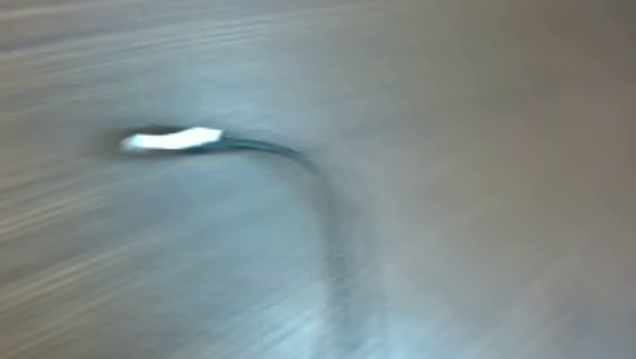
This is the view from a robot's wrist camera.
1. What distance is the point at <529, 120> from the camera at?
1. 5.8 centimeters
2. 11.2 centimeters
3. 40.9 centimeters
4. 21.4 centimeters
3.
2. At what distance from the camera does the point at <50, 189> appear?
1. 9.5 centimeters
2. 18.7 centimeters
2.
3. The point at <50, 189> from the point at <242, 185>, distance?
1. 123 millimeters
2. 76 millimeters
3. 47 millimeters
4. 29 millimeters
2.
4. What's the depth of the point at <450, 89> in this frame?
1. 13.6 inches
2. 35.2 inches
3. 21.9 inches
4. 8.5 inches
1.
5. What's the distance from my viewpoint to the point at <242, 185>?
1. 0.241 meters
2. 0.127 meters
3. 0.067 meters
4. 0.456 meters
1.
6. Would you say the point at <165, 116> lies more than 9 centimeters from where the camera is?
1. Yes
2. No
1.
